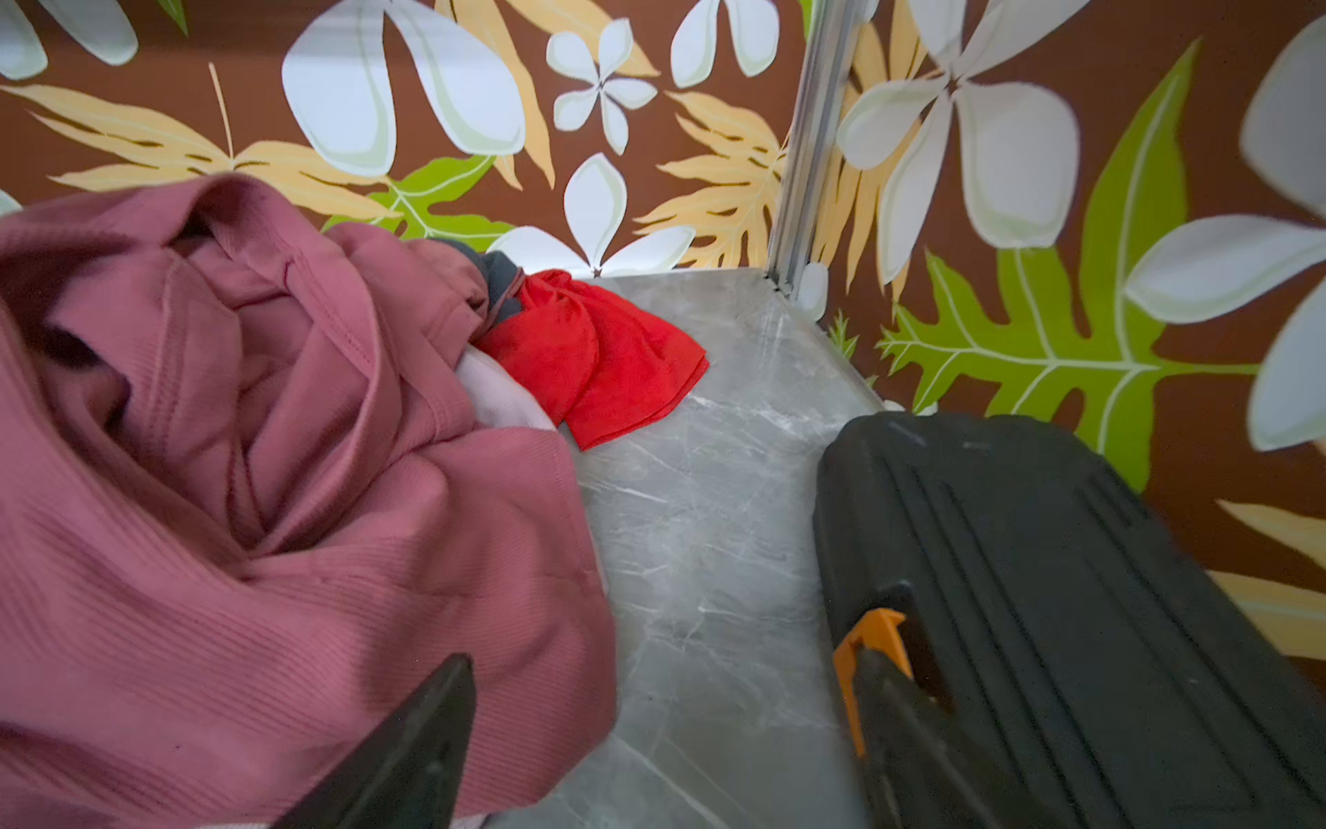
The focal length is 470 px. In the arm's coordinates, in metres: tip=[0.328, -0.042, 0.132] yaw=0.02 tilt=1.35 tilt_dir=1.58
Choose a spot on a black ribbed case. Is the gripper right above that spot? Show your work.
Black ribbed case: pixel (1040, 574)
Where the gripper would land: below the image
Gap right in the image: about 0.151 m
Gap up in the image: about 0.060 m
Image right, in the arm's axes = (cos(yaw), sin(yaw)) = (cos(0.02), sin(0.02)) = (1.000, 0.020)
Image up, in the arm's axes = (-sin(yaw), cos(yaw)) = (-0.020, 1.000)
Move = gap right * image right + gap up * image up = 0.151 * (1.000, 0.020) + 0.060 * (-0.020, 1.000) = (0.150, 0.063) m
Target = tip + move = (0.328, -0.042) + (0.150, 0.063) = (0.478, 0.021) m
Length of the move = sqrt(0.150^2 + 0.063^2) = 0.163 m
Lined up (within 0.02 m)? 0.163 >= 0.02, so no
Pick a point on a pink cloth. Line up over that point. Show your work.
Pink cloth: pixel (251, 467)
Where the gripper would land: below the image
Gap right in the image: about -0.126 m
Gap up in the image: about 0.062 m
Image right, in the arm's axes = (cos(yaw), sin(yaw)) = (cos(0.02), sin(0.02)) = (1.000, 0.020)
Image up, in the arm's axes = (-sin(yaw), cos(yaw)) = (-0.020, 1.000)
Move = gap right * image right + gap up * image up = -0.126 * (1.000, 0.020) + 0.062 * (-0.020, 1.000) = (-0.127, 0.059) m
Target = tip + move = (0.328, -0.042) + (-0.127, 0.059) = (0.201, 0.017) m
Length of the move = sqrt((-0.127)^2 + 0.059^2) = 0.140 m
Lined up before the move (within 0.02 m)? 0.140 >= 0.02, so no
